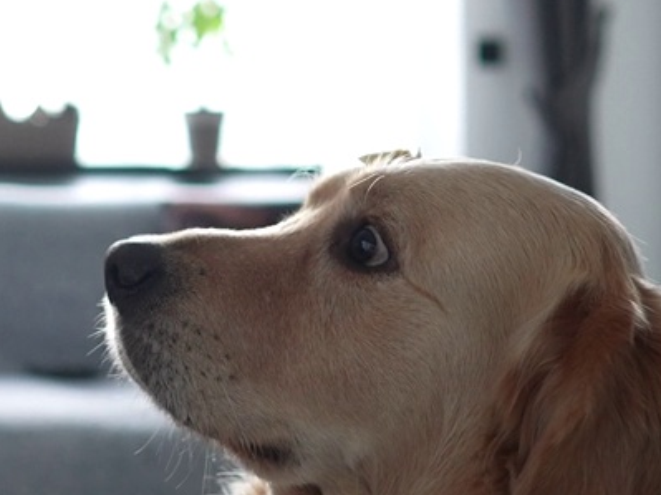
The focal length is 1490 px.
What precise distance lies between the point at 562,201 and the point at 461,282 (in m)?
0.09

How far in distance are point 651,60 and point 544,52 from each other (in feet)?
1.52

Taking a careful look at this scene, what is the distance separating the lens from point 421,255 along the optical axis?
1.12 m

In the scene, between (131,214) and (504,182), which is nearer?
(504,182)

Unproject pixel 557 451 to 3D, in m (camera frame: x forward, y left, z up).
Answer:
(0.98, -0.14, -0.13)

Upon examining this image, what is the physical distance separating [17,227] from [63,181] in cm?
48

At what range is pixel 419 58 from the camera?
490cm

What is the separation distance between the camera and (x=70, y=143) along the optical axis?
3765mm

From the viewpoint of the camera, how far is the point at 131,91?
4.46 m

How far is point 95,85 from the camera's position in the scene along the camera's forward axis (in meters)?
4.44

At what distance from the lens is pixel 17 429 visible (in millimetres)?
2511

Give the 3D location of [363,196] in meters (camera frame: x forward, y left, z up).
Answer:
(1.14, -0.02, 0.04)

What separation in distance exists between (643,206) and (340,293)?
166 inches

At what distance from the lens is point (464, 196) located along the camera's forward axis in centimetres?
111

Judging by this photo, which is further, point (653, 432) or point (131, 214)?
point (131, 214)

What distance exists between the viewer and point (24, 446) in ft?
8.20

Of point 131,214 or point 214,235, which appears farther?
point 131,214

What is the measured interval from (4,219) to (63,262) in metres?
0.17

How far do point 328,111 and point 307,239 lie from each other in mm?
3612

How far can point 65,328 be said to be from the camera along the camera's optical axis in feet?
10.7

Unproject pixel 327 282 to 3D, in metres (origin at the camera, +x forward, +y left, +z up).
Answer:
(1.13, 0.00, -0.03)
